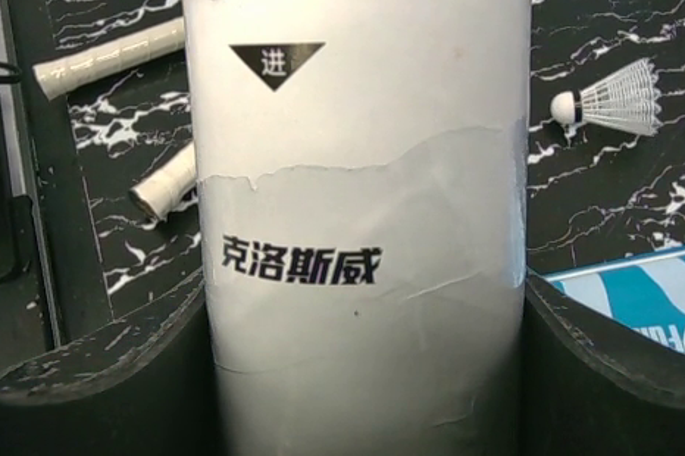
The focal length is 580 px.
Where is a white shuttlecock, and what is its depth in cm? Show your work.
Pixel: (622, 103)
Opposite edges: (554, 97), (657, 97)
Apparent size = 657 - 554 = 103 px
Physical size ≈ 8.7 cm
Distance = focal length × physical size / apparent size = 580 × 8.7 / 103 = 49.0 cm
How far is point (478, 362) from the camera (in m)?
0.091
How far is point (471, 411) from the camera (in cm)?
9.2
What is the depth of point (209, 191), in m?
0.088
